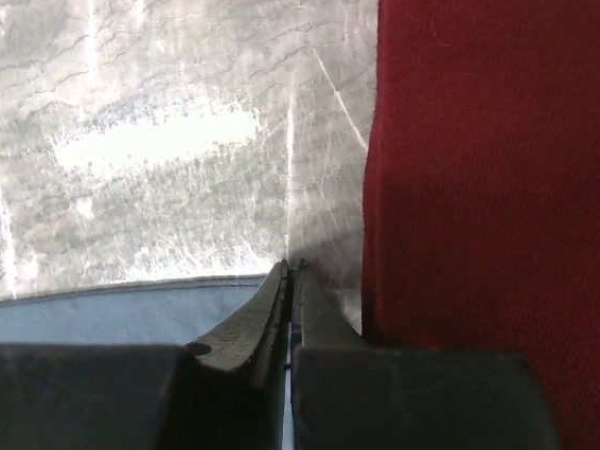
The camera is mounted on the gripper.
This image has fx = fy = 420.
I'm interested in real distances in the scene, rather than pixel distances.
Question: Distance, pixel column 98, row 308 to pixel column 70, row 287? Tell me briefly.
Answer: Roughly 0.5 inches in a straight line.

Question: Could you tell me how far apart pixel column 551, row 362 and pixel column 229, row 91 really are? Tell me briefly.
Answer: Looks like 4.5 inches.

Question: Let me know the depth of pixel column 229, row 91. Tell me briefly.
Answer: The depth is 5.4 inches.

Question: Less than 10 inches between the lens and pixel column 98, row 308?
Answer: Yes

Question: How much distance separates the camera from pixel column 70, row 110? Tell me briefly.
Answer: Roughly 5.8 inches from the viewpoint.

